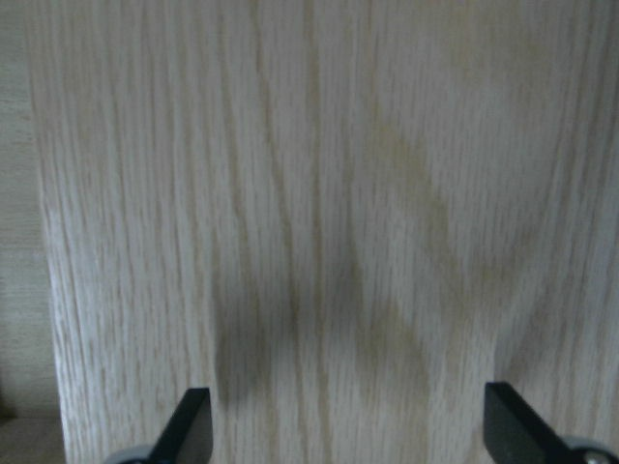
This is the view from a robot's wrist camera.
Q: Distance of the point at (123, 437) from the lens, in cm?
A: 17.1
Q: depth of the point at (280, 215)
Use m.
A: 0.157
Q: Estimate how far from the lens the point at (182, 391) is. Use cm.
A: 16.6
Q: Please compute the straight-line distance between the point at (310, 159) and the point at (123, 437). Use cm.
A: 12.7
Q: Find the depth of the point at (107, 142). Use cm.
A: 15.2
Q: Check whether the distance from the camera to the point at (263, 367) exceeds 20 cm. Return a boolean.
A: false
